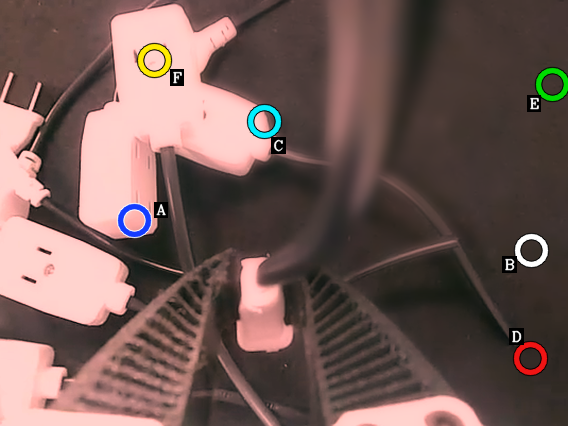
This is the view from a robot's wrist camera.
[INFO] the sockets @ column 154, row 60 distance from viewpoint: 191 mm
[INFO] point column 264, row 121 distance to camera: 203 mm
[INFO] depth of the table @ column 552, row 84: 209 mm
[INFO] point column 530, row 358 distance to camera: 179 mm
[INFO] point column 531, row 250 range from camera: 190 mm
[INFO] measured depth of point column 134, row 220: 190 mm
